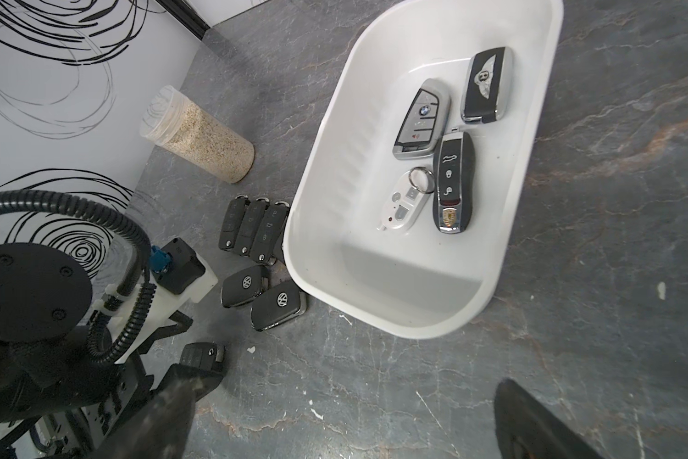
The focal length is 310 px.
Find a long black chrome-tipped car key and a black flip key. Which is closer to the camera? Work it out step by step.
Long black chrome-tipped car key: at (456, 153), depth ~ 24.1 cm
Black flip key: at (245, 285), depth ~ 33.0 cm
Depths: 24.1 < 33.0
Closer to the camera: long black chrome-tipped car key
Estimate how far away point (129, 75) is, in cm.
66.6
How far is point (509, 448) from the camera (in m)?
0.087
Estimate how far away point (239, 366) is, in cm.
32.0
